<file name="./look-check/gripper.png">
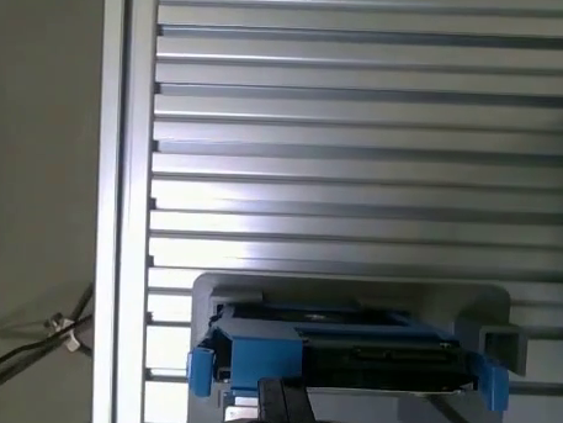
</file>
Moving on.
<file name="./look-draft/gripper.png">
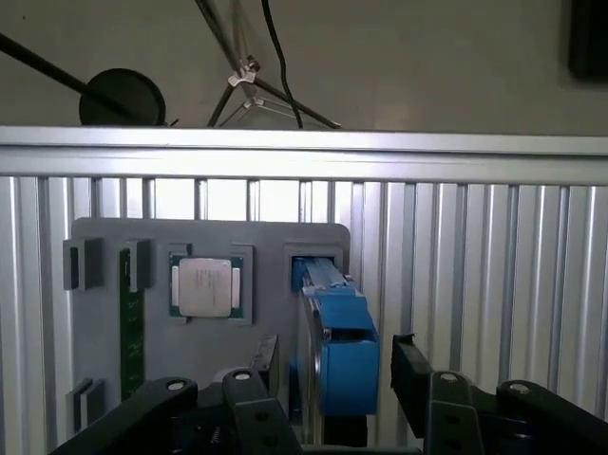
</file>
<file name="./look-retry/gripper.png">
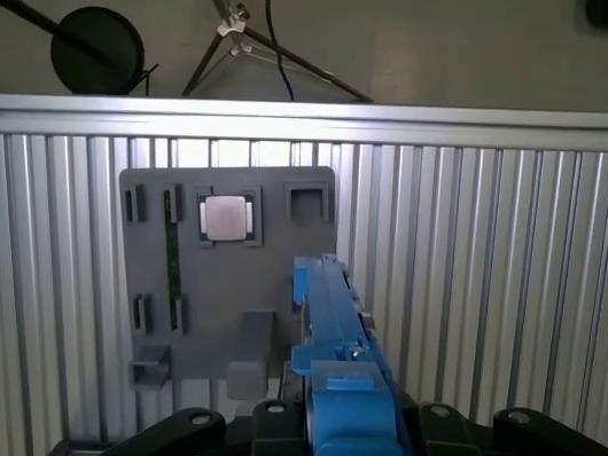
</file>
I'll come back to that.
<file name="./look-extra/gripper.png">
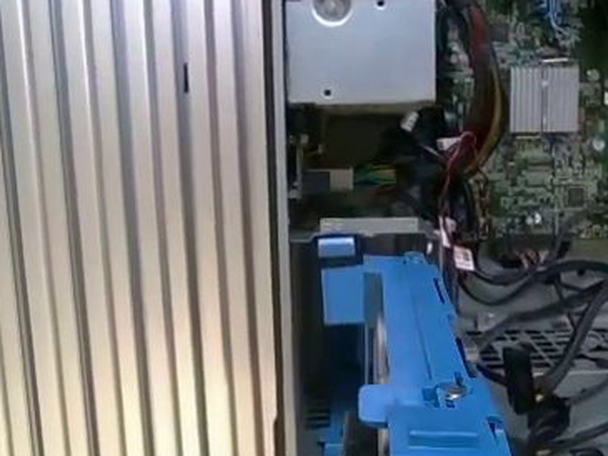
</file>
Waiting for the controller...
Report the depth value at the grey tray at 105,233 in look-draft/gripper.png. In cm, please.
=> 27.2 centimetres
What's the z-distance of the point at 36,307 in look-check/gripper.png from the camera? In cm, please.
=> 107.7 centimetres
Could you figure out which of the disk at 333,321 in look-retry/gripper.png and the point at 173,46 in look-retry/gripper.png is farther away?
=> the point at 173,46 in look-retry/gripper.png
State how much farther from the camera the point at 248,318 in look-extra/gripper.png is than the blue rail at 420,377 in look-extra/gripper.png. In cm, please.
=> 34.0 centimetres
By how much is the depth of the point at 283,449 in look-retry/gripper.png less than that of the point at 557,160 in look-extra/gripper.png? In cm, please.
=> 33.1 centimetres
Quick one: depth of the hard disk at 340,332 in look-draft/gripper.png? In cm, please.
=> 13.7 centimetres
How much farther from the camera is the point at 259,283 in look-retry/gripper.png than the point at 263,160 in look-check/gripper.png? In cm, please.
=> 10.4 centimetres
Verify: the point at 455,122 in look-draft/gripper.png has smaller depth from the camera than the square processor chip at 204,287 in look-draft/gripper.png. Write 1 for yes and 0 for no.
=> 0
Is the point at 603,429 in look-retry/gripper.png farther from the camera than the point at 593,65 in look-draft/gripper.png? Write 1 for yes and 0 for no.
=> 0
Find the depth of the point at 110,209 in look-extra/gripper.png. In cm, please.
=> 47.8 centimetres
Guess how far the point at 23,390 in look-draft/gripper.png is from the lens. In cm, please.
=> 28.2 centimetres
